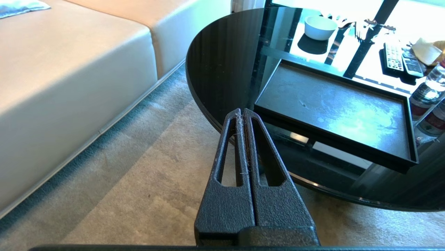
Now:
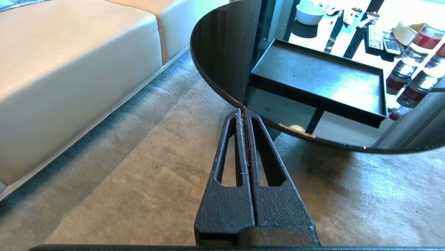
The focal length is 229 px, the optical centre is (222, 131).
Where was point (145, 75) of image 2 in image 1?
[139, 92]
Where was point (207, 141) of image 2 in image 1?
[205, 165]
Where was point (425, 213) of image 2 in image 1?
out of view
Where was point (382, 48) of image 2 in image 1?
[402, 69]
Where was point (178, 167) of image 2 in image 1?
[173, 197]
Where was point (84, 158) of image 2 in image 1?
[70, 185]
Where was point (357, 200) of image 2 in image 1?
[371, 237]
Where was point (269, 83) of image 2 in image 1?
[276, 116]
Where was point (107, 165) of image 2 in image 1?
[95, 194]
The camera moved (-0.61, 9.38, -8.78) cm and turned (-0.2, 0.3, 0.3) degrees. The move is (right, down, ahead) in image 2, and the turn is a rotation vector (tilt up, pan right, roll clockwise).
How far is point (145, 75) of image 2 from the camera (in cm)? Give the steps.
In image 1: (139, 92)
Lens distortion: small
Corrected for the turn = (139, 92) rotated by (0.2, -0.3, -0.3) degrees = (137, 92)
Parallax in y = 92 − 75 = 17 px
Pixels from centre = 92 − 131 = -39 px
Depth = (focal length × move down − pixels from centre × move ahead) ÷ parallax = (229 × 9.38 − (-39) × (-8.78)) ÷ 17 = (2148.02 − 342.42) ÷ 17 = 1805.6 ÷ 17 = 106.2 cm
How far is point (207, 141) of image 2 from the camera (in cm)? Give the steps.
In image 1: (205, 165)
Lens distortion: small
Corrected for the turn = (205, 165) rotated by (0.2, -0.3, -0.3) degrees = (204, 164)
Parallax in y = 164 − 141 = 23 px
Pixels from centre = 164 − 131 = 33 px
Depth = (focal length × move down − pixels from centre × move ahead) ÷ parallax = (229 × 9.38 − 33 × (-8.78)) ÷ 23 = (2148.02 − (-289.74)) ÷ 23 = 2437.76 ÷ 23 = 106.0 cm
